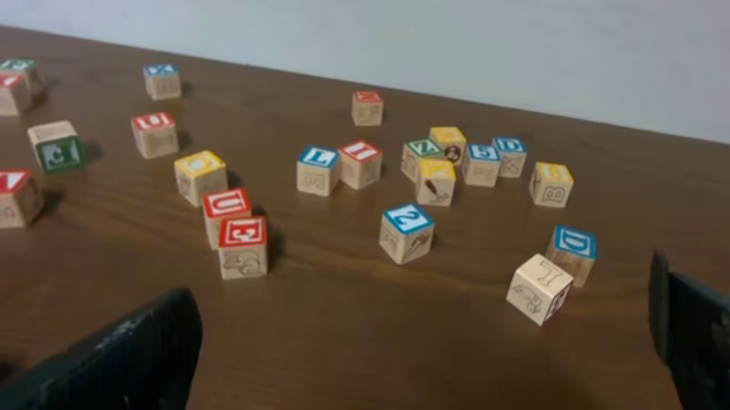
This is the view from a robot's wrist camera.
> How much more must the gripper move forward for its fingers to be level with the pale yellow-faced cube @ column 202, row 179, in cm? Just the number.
24.3
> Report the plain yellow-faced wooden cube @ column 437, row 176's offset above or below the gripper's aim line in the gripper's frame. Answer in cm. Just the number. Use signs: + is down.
10.8
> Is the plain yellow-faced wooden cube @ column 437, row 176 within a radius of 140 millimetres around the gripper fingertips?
No.
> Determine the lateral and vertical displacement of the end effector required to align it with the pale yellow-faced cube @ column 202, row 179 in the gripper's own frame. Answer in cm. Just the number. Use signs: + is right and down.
-17.3, 9.2
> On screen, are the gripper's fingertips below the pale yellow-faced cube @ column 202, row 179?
Yes.
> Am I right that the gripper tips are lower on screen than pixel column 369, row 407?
No.
